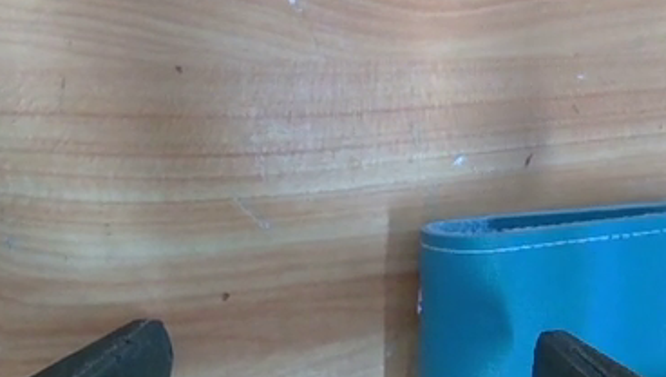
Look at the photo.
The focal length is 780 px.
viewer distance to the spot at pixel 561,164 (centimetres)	18
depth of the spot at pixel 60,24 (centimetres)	14
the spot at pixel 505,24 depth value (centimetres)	17
